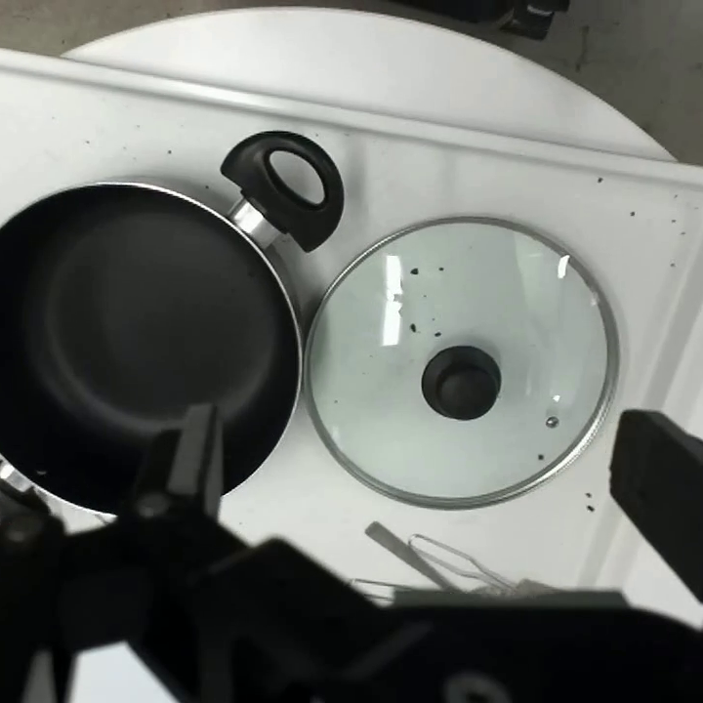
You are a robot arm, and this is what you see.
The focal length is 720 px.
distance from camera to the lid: 24 inches.
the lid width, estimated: 10 inches.
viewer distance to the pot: 24 inches.
